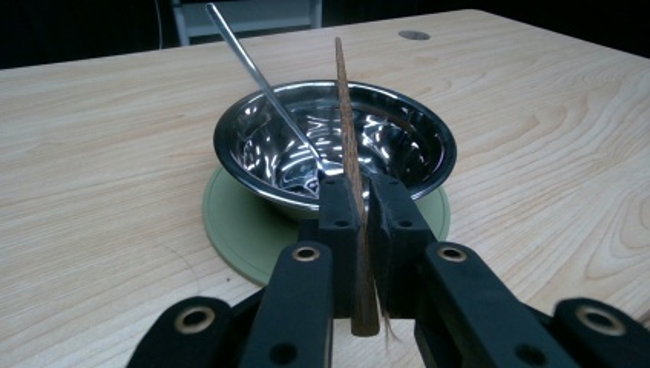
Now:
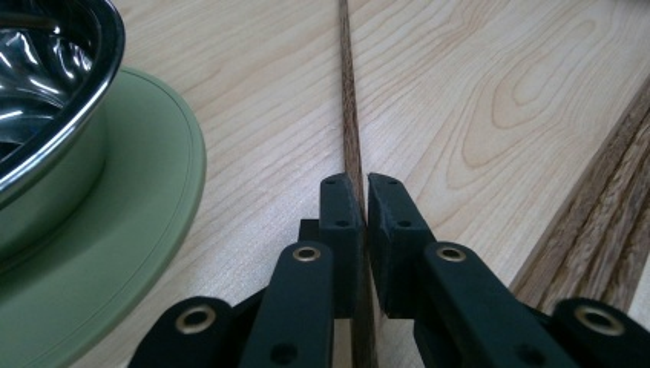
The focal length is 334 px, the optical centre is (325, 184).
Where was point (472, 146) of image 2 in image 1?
[628, 235]
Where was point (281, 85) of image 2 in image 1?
[483, 169]
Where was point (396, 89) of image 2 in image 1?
[564, 188]
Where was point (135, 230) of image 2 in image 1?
hidden
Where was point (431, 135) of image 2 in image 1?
[595, 222]
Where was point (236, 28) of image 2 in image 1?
hidden
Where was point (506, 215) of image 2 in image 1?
out of view
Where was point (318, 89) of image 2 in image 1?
[509, 177]
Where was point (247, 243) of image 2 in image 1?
[483, 254]
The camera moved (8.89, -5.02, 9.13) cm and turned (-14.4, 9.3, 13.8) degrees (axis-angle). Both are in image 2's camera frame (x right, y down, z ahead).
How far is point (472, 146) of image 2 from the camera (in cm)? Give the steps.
In image 1: (628, 235)
Lens distortion: small
Corrected for the turn = (628, 235) rotated by (14.4, -9.3, -13.8) degrees = (539, 90)
Disparity in x = 539 - 472 = 67 px
Pixels from centre = 539 - 325 = 214 px
Depth = (focal length · move right - pixels from centre · move ahead) / disparity = (334 · 8.89 - 214 · 9.13) / 67 = (2969.26 - 1953.82) / 67 = 1015.44 / 67 = 15.2 cm
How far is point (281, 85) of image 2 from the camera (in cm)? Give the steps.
In image 1: (483, 169)
Lens distortion: small
Corrected for the turn = (483, 169) rotated by (14.4, -9.3, -13.8) degrees = (410, 55)
Disparity in x = 410 - 281 = 129 px
Pixels from centre = 410 - 325 = 85 px
Depth = (focal length · move right - pixels from centre · move ahead) / disparity = (334 · 8.89 - 85 · 9.13) / 129 = (2969.26 - 776.05) / 129 = 2193.21 / 129 = 17.0 cm
